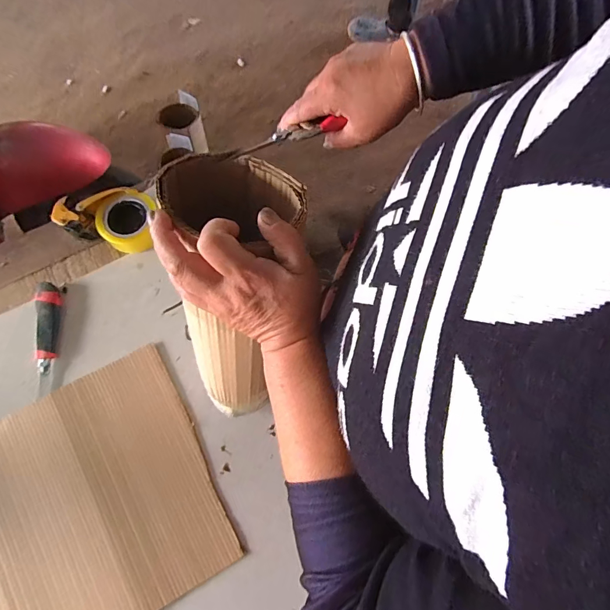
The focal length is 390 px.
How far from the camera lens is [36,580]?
634 mm

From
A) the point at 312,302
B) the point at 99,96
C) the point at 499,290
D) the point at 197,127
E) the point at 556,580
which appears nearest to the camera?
the point at 556,580

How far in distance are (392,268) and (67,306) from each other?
715 mm

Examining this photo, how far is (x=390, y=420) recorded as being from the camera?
8.43 inches

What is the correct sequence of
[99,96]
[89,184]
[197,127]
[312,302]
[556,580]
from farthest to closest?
[99,96]
[197,127]
[89,184]
[312,302]
[556,580]

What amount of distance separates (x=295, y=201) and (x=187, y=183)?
101 millimetres

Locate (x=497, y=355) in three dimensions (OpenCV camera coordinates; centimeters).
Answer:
(8.5, 2.2, 17.1)

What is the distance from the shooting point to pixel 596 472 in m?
0.134

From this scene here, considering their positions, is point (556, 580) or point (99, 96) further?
point (99, 96)

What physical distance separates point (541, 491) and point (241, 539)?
0.635m

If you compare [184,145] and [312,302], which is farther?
[184,145]

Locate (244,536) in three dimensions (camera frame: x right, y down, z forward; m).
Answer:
(-0.102, 0.394, 0.657)

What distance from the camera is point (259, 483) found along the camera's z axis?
680 millimetres

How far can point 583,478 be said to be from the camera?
136 mm

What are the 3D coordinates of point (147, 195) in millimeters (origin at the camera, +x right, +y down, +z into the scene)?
(-312, -217, 768)

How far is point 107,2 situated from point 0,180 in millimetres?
1301

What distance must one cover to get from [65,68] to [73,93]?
0.248 metres

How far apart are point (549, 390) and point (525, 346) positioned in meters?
0.020

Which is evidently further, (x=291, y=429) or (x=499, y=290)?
(x=291, y=429)

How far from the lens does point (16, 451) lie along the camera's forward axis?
26.74 inches

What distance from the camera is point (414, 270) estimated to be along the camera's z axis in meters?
0.228

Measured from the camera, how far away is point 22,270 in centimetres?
75.4

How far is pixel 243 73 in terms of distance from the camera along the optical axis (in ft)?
6.182
